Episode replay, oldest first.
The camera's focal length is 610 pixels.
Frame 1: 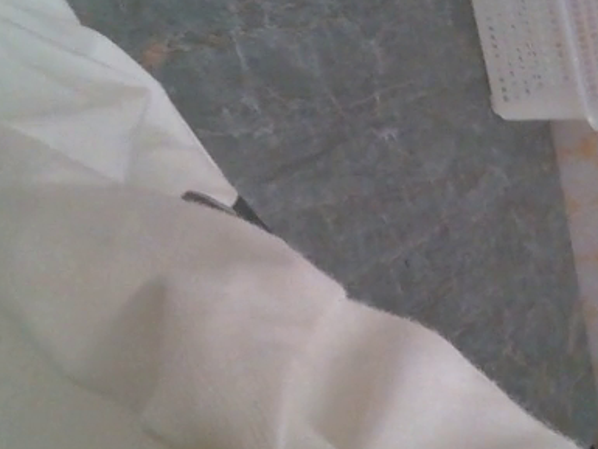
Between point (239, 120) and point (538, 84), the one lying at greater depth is point (538, 84).
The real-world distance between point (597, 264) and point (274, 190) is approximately 54.4 cm.
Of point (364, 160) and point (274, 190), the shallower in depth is point (274, 190).
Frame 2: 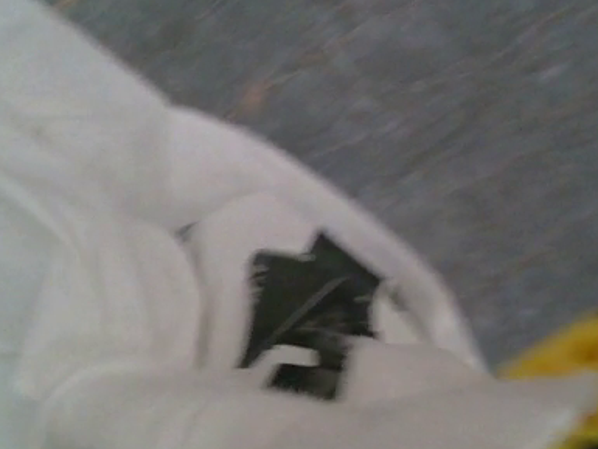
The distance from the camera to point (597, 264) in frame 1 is 74.5 cm.
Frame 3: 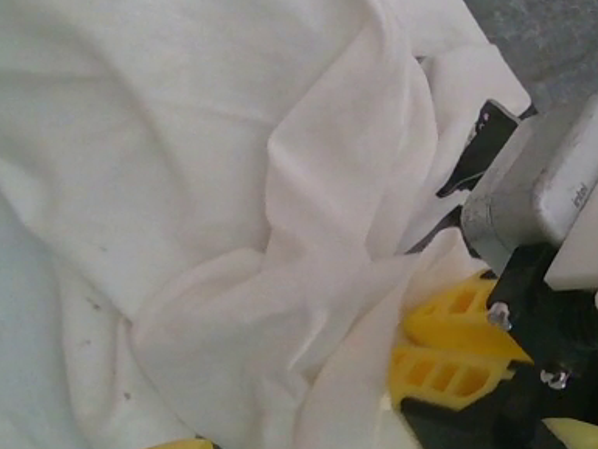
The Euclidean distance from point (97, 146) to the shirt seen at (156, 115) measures 2.3 cm.
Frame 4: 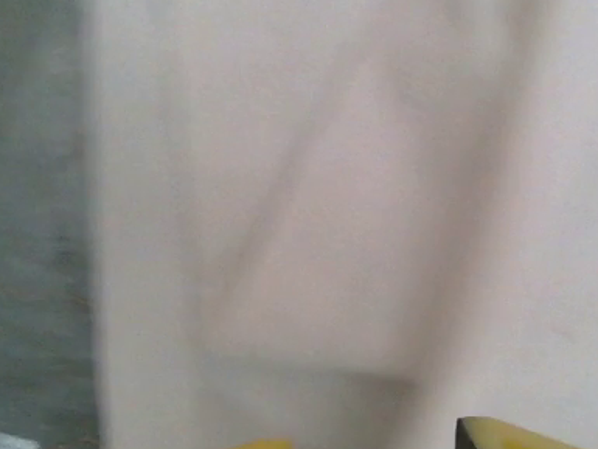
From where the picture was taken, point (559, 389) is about 14.7 cm away.
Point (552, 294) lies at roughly 14.6 cm from the camera.
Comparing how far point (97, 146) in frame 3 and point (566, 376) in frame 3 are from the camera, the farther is point (97, 146) in frame 3.
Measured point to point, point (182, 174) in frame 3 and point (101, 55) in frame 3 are 4.7 cm apart.
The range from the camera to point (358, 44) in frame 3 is 21.2 cm.
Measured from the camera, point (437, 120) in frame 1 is 53.4 cm away.
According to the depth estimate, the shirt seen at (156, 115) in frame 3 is 21.1 cm from the camera.
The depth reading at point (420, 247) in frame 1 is 48.4 cm.
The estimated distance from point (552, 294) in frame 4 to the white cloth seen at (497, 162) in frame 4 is 3.6 cm.
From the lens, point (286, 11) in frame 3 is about 21.6 cm away.
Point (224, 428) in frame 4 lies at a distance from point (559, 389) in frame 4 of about 8.3 cm.
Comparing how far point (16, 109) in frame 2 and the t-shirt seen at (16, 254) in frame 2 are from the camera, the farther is point (16, 109) in frame 2.
